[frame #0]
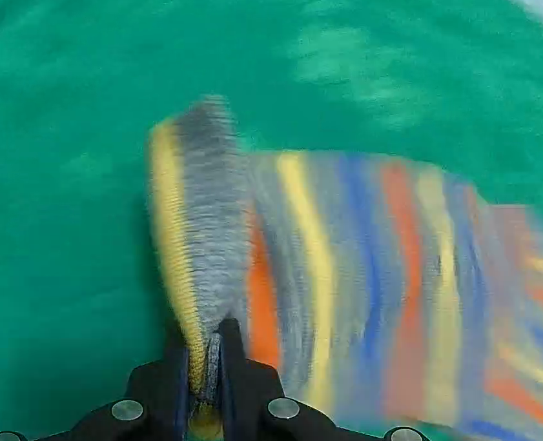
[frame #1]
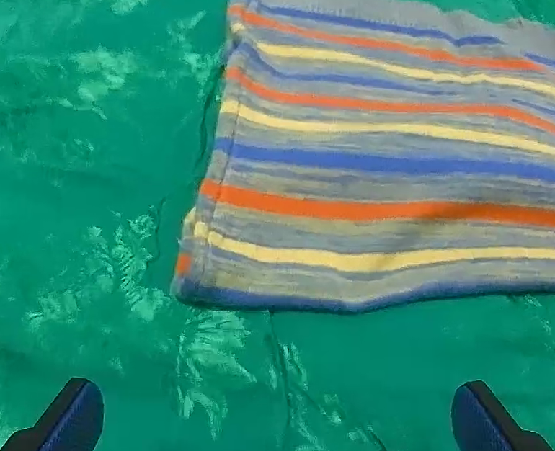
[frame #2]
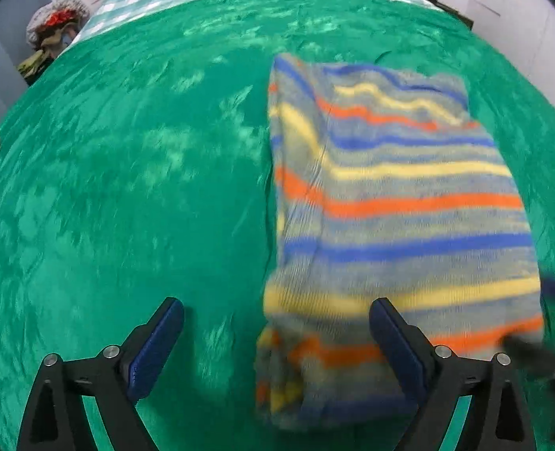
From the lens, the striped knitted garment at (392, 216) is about 12.6 centimetres away.
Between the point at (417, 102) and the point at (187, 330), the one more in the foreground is the point at (187, 330).
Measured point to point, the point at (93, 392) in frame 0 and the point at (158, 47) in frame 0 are 20.1 centimetres apart.
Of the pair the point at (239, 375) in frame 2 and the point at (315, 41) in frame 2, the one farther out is the point at (315, 41) in frame 2.
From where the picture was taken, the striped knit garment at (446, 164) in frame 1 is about 23.5 centimetres away.
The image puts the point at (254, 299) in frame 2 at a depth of 11.6 centimetres.
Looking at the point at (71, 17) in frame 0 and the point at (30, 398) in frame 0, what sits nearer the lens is the point at (30, 398) in frame 0.
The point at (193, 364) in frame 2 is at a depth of 10.1 centimetres.
